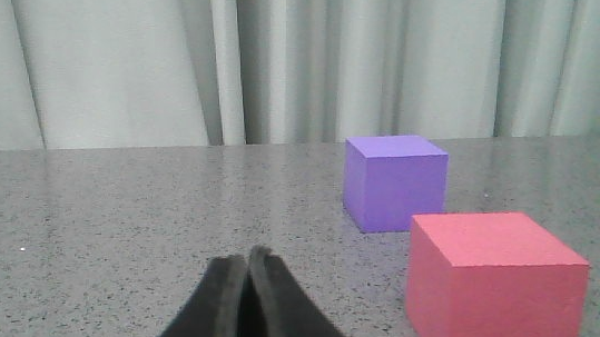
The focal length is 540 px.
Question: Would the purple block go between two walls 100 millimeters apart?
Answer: Yes.

